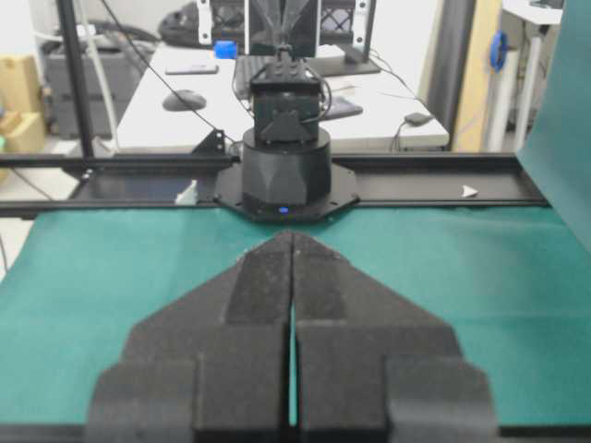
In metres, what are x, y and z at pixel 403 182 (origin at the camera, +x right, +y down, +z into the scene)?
(0.168, -0.073, 0.908)

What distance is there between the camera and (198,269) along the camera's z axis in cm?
68.8

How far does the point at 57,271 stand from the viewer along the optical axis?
2.245 feet

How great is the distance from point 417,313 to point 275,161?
0.665 m

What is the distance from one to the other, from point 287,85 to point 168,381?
2.180 feet

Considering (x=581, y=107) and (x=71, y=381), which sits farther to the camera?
(x=581, y=107)

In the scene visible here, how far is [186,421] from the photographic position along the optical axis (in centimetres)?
7.8

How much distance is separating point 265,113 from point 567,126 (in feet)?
1.249

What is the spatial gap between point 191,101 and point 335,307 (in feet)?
3.840

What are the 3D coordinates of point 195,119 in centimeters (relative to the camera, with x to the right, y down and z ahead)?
(-19.0, -21.8, 117.9)

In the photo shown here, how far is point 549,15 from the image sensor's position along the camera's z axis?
2.064 m

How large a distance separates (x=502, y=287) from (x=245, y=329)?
0.622m

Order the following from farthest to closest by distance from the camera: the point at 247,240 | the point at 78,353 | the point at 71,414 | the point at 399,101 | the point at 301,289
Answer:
the point at 399,101 → the point at 247,240 → the point at 78,353 → the point at 71,414 → the point at 301,289

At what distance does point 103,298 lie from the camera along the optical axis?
0.640 metres

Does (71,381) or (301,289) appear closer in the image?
(301,289)

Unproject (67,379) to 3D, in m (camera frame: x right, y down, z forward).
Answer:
(-0.199, 0.133, 0.533)

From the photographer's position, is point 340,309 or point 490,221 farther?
point 490,221

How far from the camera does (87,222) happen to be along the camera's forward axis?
2.569ft

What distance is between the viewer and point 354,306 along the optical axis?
0.338 feet

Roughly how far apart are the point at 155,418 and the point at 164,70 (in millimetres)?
1486

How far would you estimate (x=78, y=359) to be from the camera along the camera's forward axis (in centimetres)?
55.6

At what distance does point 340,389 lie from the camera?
3.25 inches

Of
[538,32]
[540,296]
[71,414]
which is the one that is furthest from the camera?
[538,32]
